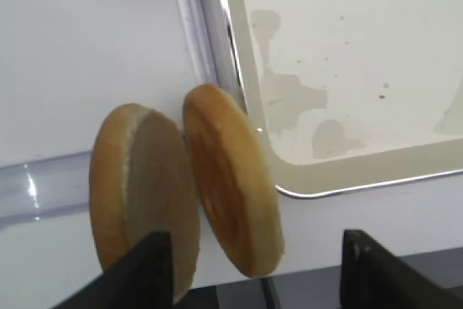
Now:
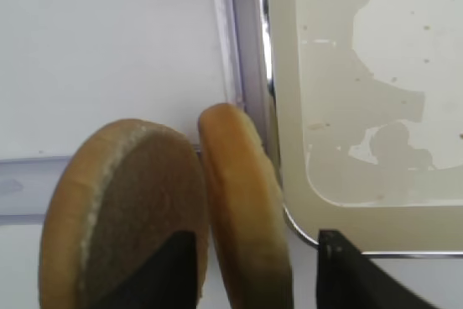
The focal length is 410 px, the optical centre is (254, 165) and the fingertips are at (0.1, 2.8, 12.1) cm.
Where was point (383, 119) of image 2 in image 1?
[322, 91]
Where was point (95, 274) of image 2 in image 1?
[132, 211]
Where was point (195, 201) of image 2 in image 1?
[184, 174]
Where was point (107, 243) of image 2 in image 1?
[135, 191]
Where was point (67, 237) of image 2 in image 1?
[110, 181]
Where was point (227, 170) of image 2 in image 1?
[219, 124]
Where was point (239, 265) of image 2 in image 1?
[239, 188]
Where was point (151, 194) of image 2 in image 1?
[156, 160]
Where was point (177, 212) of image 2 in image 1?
[175, 180]
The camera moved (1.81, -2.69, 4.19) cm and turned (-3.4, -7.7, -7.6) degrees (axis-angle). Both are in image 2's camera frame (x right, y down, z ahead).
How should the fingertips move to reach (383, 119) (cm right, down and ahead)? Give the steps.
In image 1: (322, 91)
Lens distortion: small
Without the rotation = (322, 91) rotated by (3.4, 7.7, 7.6) degrees = (393, 77)
Shift in y = 77 - 119 = -42 px
Pixels from centre = 77 - 165 = -88 px
Depth = (focal length * move down - pixels from centre * move ahead) / shift = (410 * (-2.69) - (-88) * 4.19) / (-42) = (-1102.9 - (-368.72)) / (-42) = -734.18 / (-42) = 17.5 cm
Right of the camera = (x - centre x) * depth / focal length = (383 - 254) * 17.5 / 410 = 5.5 cm
Down from the camera = (y - centre y) * depth / focal length = (119 - 165) * 17.5 / 410 = -2.0 cm
Offset = (right, down, depth) - fingertips = (5.5, -2.0, 17.5) - (0.1, 2.8, 12.1) = (5.4, -4.8, 5.4) cm
If I closed now, would that point be between the fingertips? no
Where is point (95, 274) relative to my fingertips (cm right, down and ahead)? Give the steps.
In image 1: (132, 211)
Lens distortion: small
Without the rotation = (132, 211) rotated by (3.4, 7.7, 7.6) degrees = (187, 173)
Shift in y = 173 - 274 = -101 px
Pixels from centre = 173 - 165 = 8 px
Depth = (focal length * move down - pixels from centre * move ahead) / shift = (410 * (-2.69) - 8 * 4.19) / (-101) = (-1102.9 - 33.52) / (-101) = -1136.42 / (-101) = 11.3 cm
Right of the camera = (x - centre x) * depth / focal length = (95 - 254) * 11.3 / 410 = -4.4 cm
Down from the camera = (y - centre y) * depth / focal length = (274 - 165) * 11.3 / 410 = 3.0 cm
Offset = (right, down, depth) - fingertips = (-4.4, 3.0, 11.3) - (0.1, 2.8, 12.1) = (-4.5, 0.2, -0.8) cm
If I closed now, would that point be between the fingertips? maybe
